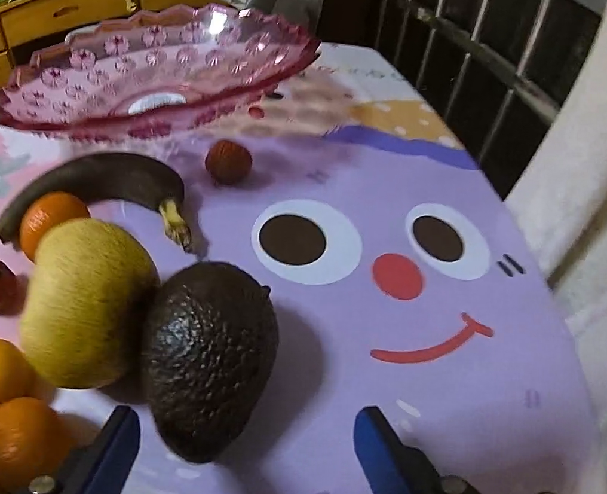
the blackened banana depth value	8 inches
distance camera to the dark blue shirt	Not in the image
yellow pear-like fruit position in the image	(x=88, y=304)
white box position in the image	No white box in this image
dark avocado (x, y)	(x=210, y=357)
